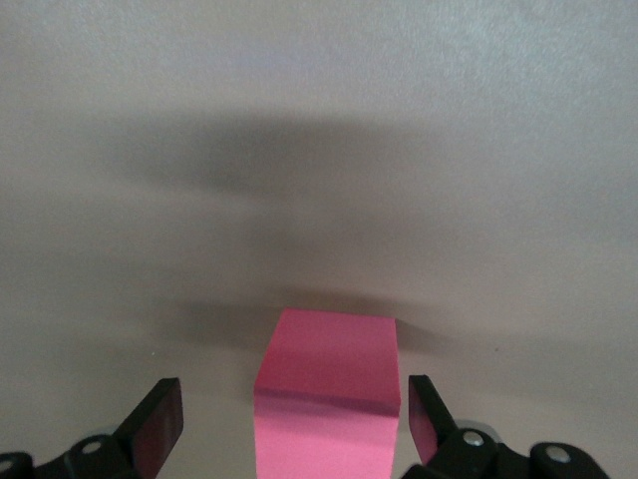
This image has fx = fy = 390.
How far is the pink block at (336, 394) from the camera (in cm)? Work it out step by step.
Real span: about 5.4 cm
Edge pixels: (254, 394), (399, 394)
Span in the image = 399 - 254 = 145 px
Depth = focal length * real span / span in the image = 390 * 5.4 / 145 = 14.5 cm
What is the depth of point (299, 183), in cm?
18.0
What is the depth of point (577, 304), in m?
0.18
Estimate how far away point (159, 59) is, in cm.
17.1
